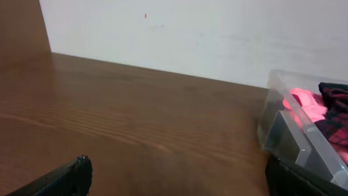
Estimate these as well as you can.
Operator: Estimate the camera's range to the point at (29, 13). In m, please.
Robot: 0.563
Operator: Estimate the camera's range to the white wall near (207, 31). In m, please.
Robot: 0.550
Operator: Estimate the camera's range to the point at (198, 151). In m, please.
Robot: 0.329
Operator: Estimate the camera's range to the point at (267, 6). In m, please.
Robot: 0.497
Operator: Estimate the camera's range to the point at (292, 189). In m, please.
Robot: 0.078
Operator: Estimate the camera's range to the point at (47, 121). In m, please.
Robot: 0.352
